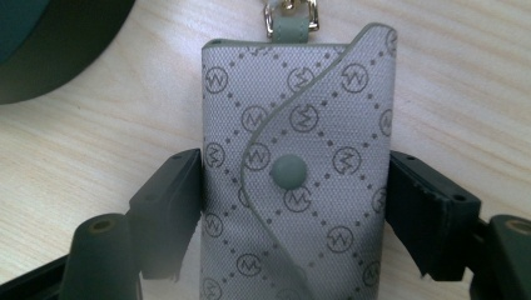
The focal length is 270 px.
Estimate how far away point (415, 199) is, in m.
0.07
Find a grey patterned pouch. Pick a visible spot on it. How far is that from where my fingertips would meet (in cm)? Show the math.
Where the fingertips would meet: pixel (286, 165), depth ≈ 11.2 cm
Grey patterned pouch: pixel (298, 169), depth ≈ 7.9 cm
Forward = object depth − fingertip depth = 7.9 − 11.2 = -3.3 cm
Right of the fingertips ≈ 0.1 cm
Down from the fingertips ≈ -0.1 cm
Distance = √(forward² + right² + down²) = √((-3.3)² + 0.1² + (-0.1)²) = 3.3 cm
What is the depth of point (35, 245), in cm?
12.1
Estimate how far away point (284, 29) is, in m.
0.09
